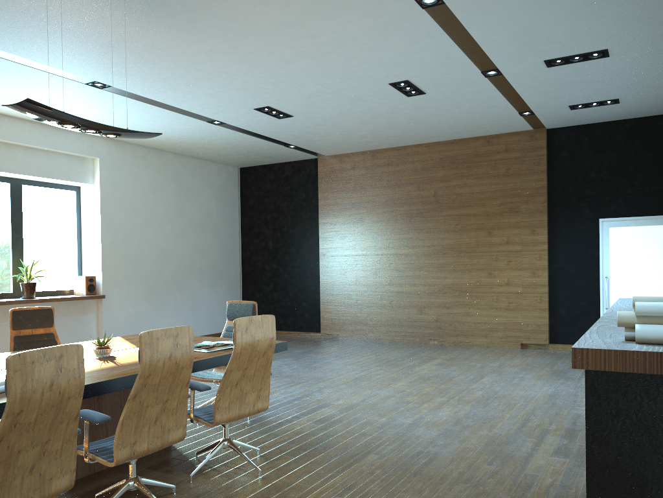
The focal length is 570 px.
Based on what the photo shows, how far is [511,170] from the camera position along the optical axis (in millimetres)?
9845

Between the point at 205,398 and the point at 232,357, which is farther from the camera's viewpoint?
the point at 205,398

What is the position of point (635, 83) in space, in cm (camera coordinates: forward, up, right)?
(726, 243, 385)

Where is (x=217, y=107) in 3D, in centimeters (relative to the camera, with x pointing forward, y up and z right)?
(805, 235, -160)

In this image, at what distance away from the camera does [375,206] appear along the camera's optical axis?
11114 millimetres

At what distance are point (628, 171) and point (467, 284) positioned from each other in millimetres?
3128

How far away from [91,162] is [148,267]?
2.08 meters

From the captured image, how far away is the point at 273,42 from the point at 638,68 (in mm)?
4283

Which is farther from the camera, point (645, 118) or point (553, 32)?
point (645, 118)

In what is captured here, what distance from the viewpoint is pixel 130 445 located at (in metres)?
3.20

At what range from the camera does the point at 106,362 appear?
4.13 metres

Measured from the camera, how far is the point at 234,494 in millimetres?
3699

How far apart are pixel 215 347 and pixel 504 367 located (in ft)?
15.8

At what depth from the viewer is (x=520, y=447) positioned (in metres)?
4.54

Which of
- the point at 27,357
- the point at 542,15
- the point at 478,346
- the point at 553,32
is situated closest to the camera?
the point at 27,357

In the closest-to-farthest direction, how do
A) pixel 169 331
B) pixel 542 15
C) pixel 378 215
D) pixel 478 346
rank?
pixel 169 331 < pixel 542 15 < pixel 478 346 < pixel 378 215

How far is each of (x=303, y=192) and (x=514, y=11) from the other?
726 cm

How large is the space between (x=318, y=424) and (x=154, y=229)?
6624 millimetres

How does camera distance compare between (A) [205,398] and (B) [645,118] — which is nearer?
(A) [205,398]

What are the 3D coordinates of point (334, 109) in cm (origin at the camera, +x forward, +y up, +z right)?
(826, 238, 4)

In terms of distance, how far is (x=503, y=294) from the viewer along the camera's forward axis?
9.96m

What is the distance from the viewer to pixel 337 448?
15.1 feet

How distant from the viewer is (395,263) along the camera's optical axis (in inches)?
431
